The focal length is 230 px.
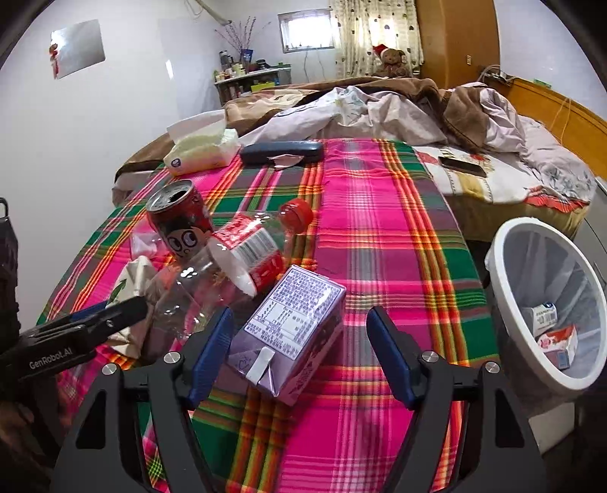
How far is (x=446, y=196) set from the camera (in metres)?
0.483

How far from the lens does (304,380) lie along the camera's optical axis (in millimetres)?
122

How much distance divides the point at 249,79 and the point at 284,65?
0.419 meters

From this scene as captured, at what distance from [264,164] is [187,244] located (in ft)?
0.793

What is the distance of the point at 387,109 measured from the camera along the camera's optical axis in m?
0.622

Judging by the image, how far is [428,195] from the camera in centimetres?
26.0

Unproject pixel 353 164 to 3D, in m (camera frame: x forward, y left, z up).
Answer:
(0.335, -0.085, 0.134)

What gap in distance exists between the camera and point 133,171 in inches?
23.33

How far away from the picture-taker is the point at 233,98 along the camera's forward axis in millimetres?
2009

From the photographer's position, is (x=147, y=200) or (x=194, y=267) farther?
(x=147, y=200)

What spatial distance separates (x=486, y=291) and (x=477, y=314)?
42mm

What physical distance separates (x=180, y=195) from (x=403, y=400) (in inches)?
7.86

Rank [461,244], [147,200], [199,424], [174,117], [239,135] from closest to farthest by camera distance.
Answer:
1. [199,424]
2. [461,244]
3. [147,200]
4. [239,135]
5. [174,117]

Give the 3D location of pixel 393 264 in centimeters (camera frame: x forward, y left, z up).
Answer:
(19.4, -8.5, -1.2)

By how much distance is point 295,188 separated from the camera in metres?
0.307

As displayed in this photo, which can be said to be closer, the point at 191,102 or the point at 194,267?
the point at 194,267

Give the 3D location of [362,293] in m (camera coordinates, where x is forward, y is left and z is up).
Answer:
(0.179, -0.051, -0.033)

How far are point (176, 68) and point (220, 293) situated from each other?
2163 mm

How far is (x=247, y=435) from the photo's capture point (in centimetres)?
11.2

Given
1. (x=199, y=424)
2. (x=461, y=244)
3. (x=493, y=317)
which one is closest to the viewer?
(x=199, y=424)

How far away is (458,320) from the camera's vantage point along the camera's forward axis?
5.76 inches

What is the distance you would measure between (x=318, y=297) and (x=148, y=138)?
1780 mm

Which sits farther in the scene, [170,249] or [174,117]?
[174,117]
